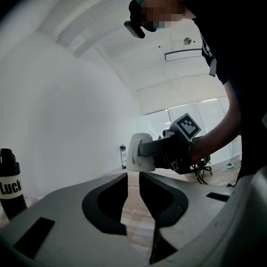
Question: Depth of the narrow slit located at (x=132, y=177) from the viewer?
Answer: 0.524 meters

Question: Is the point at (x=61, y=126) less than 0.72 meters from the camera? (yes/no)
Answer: yes

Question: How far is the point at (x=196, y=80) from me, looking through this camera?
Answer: 2.475 meters

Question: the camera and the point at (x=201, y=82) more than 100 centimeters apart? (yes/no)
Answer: yes

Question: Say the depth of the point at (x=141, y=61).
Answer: 1.929 meters

